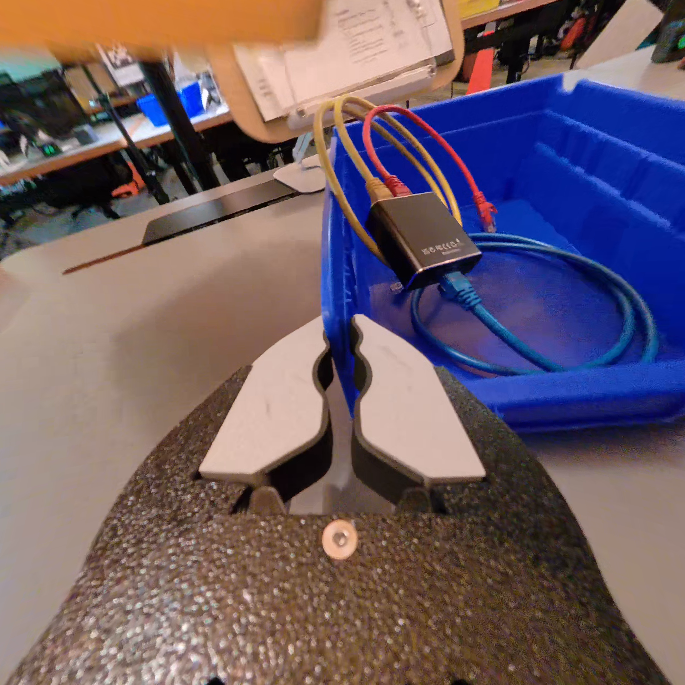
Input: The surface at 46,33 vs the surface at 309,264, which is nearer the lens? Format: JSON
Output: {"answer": "surface at 46,33"}
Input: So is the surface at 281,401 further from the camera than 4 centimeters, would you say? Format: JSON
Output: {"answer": true}
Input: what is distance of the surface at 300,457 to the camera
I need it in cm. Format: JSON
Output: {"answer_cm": 6.7}
